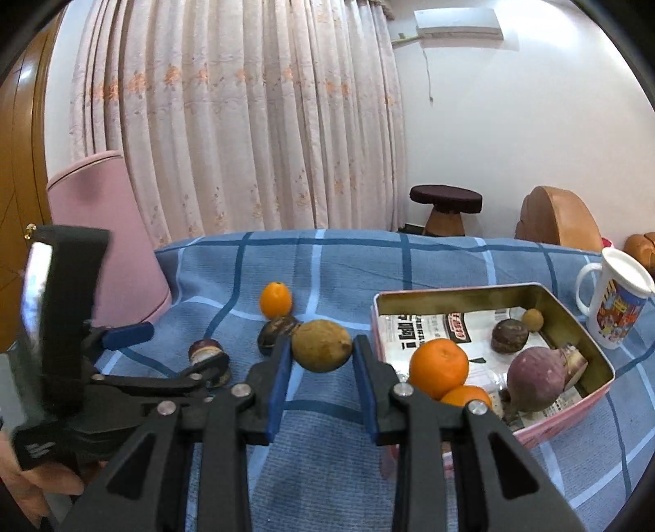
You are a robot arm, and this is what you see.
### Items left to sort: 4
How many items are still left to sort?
There are 4 items left to sort.

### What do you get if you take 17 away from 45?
Taking 17 away from 45 gives 28.

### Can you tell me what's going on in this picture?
A black gripper reaches over a surface covered in blue cloth, with round fruit-like items, a box lined with printed paper and a mug, in a room with floral curtains.

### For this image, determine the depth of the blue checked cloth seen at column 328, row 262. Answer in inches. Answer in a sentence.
Measured from the camera, the blue checked cloth seen at column 328, row 262 is 11.4 in away.

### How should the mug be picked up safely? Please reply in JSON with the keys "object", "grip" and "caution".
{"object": "mug", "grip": "hold it by the handle and keep it upright", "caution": "it may be breakable or contain liquid, so move it slowly"}

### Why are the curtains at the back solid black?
They aren't; they're pale with a floral pattern.

